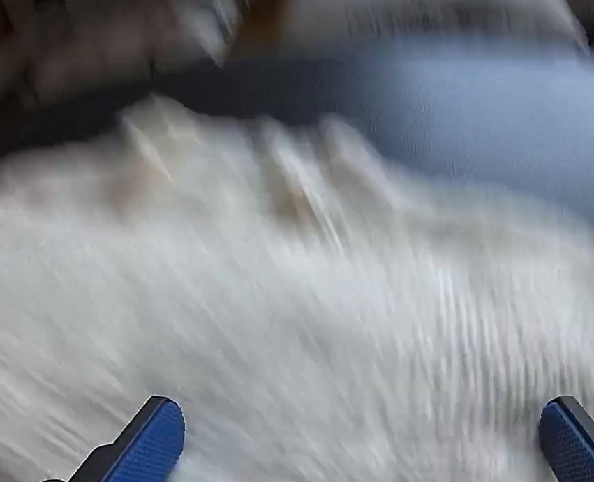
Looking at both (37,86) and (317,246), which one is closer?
(317,246)

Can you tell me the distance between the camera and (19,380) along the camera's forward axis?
12.6 cm

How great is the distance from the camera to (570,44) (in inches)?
21.12

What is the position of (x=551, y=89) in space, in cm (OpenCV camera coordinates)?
(15.5, -10.0, 22.3)

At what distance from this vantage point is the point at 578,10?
499 mm

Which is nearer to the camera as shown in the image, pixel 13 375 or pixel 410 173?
pixel 13 375

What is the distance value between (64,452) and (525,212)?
7.83 inches

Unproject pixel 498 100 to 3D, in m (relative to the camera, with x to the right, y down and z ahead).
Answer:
(0.115, -0.086, 0.223)

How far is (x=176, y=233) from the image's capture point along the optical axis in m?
0.17

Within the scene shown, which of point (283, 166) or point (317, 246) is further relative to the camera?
point (283, 166)

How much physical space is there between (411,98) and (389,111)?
0.02m

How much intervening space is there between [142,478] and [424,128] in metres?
0.20

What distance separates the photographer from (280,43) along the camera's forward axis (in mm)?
677

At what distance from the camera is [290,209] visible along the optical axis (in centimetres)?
17.6

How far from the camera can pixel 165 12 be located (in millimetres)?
715

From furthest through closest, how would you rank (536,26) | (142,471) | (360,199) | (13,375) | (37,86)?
(37,86)
(536,26)
(360,199)
(13,375)
(142,471)

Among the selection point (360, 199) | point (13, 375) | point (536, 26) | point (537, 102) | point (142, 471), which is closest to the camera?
point (142, 471)

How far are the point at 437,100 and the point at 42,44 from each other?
3.466 ft

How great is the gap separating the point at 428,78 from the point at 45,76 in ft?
2.68

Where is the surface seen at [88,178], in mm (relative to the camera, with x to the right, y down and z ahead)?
(-121, -37, 226)

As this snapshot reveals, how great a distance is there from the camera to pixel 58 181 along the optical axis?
0.23 m

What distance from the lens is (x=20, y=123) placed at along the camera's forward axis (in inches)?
14.75

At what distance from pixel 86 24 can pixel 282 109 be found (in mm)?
882
